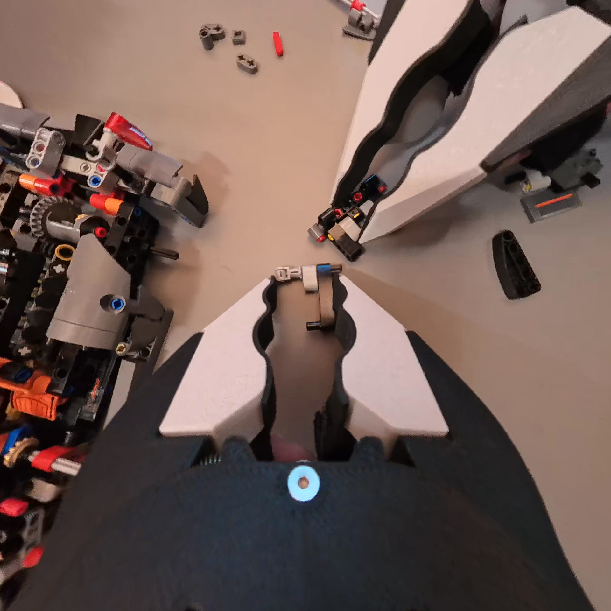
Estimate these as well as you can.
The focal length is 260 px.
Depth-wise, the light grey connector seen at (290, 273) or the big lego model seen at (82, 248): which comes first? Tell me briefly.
Looks like the big lego model.
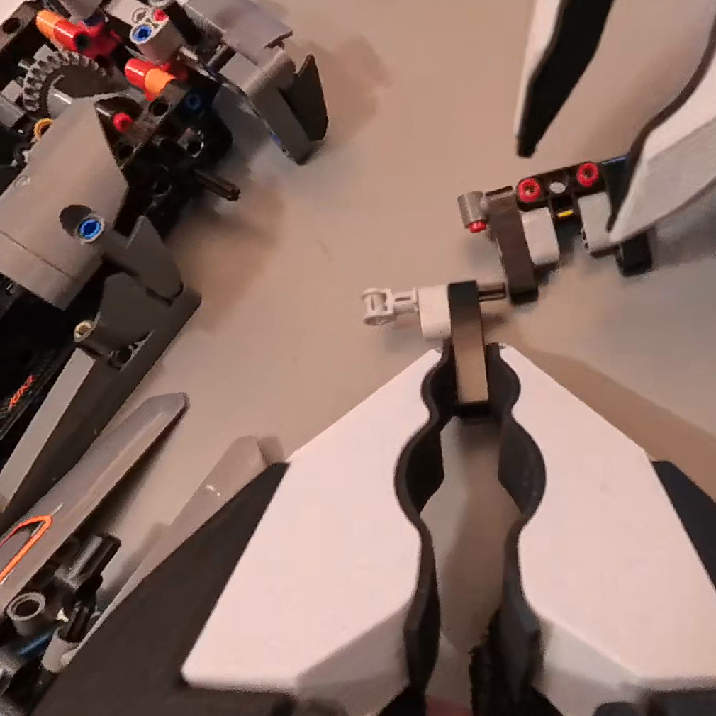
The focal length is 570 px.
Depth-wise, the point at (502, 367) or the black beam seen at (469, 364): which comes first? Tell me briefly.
Looks like the point at (502, 367).
